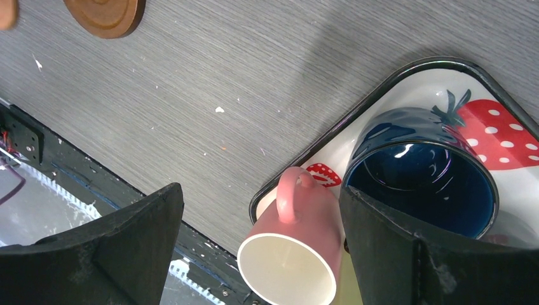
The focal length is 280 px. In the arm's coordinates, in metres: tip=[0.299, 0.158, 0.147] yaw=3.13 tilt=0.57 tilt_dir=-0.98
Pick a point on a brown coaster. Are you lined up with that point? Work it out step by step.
Brown coaster: pixel (109, 18)
Spot straight below the gripper: (311, 120)
Gap right in the picture ≈ -0.218 m
Gap up in the picture ≈ 0.094 m
Picture right, in the arm's axes = (cos(yaw), sin(yaw)) = (cos(3.13), sin(3.13)) = (-1.000, 0.012)
Picture up, in the arm's axes = (-sin(yaw), cos(yaw)) = (-0.012, -1.000)
Move = gap right * picture right + gap up * picture up = -0.218 * (-1.000, 0.012) + 0.094 * (-0.012, -1.000) = (0.217, -0.097) m
Goal = tip + move = (0.299, 0.158) + (0.217, -0.097) = (0.516, 0.061) m
Length of the move = sqrt(0.217^2 + (-0.097)^2) = 0.238 m
Lined up (within 0.02 m)? 0.238 >= 0.02, so no
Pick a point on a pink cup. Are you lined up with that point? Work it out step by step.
Pink cup: pixel (285, 247)
Spot straight below the gripper: (311, 120)
Gap right in the picture ≈ 0.001 m
Gap up in the picture ≈ -0.086 m
Picture right, in the arm's axes = (cos(yaw), sin(yaw)) = (cos(3.13), sin(3.13)) = (-1.000, 0.012)
Picture up, in the arm's axes = (-sin(yaw), cos(yaw)) = (-0.012, -1.000)
Move = gap right * picture right + gap up * picture up = 0.001 * (-1.000, 0.012) + (-0.086) * (-0.012, -1.000) = (0.000, 0.086) m
Goal = tip + move = (0.299, 0.158) + (0.000, 0.086) = (0.299, 0.244) m
Length of the move = sqrt(0.000^2 + 0.086^2) = 0.086 m
Lined up (within 0.02 m)? 0.086 >= 0.02, so no
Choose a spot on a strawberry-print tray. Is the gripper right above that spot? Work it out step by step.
Strawberry-print tray: pixel (442, 84)
Spot straight below the gripper: (311, 120)
Gap right in the picture ≈ 0.103 m
Gap up in the picture ≈ 0.042 m
Picture right, in the arm's axes = (cos(yaw), sin(yaw)) = (cos(3.13), sin(3.13)) = (-1.000, 0.012)
Picture up, in the arm's axes = (-sin(yaw), cos(yaw)) = (-0.012, -1.000)
Move = gap right * picture right + gap up * picture up = 0.103 * (-1.000, 0.012) + 0.042 * (-0.012, -1.000) = (-0.104, -0.041) m
Goal = tip + move = (0.299, 0.158) + (-0.104, -0.041) = (0.195, 0.117) m
Length of the move = sqrt((-0.104)^2 + (-0.041)^2) = 0.112 m
Lined up (within 0.02 m)? 0.112 >= 0.02, so no
